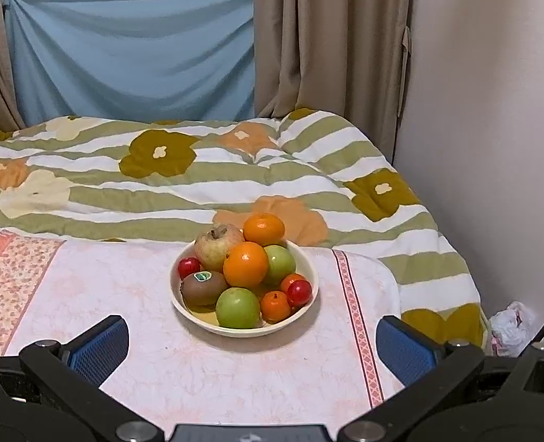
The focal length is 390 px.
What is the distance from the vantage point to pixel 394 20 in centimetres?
134.4

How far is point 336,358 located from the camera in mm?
437

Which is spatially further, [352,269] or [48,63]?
[48,63]

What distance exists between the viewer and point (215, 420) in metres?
0.360

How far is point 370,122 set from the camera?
162.6cm

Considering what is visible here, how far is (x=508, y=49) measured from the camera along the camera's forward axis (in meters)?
0.842

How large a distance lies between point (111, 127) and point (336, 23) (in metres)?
0.911

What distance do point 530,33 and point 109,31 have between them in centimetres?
156.8

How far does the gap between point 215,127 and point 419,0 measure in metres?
0.961

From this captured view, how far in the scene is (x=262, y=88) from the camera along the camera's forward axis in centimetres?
149.5

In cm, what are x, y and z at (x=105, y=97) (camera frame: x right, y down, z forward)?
(-74.9, -56.6, 158.6)

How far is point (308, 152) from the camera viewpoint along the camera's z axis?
4.274 ft

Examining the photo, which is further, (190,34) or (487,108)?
(190,34)

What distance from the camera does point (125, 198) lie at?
1.003m

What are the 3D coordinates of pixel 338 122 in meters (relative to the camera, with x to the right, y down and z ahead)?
(0.234, -0.342, 1.307)

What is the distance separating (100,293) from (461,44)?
4.030ft

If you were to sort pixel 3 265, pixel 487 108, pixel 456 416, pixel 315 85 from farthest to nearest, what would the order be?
1. pixel 315 85
2. pixel 487 108
3. pixel 3 265
4. pixel 456 416

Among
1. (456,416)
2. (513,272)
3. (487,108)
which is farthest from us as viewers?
(487,108)

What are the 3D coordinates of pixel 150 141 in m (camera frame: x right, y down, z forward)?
(-0.398, -0.265, 1.215)

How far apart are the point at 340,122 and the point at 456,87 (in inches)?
16.80

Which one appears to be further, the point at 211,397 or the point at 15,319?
the point at 15,319

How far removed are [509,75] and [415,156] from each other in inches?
24.89

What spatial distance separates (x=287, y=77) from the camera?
1.357 metres
